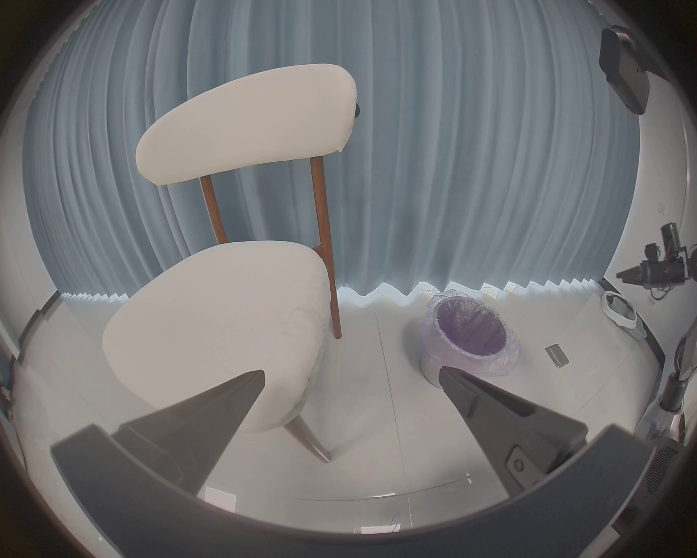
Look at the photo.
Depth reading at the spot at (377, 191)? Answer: 62.3 cm
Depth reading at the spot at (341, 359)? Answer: 66.5 cm
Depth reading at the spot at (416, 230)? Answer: 69.9 cm
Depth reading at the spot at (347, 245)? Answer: 79.5 cm
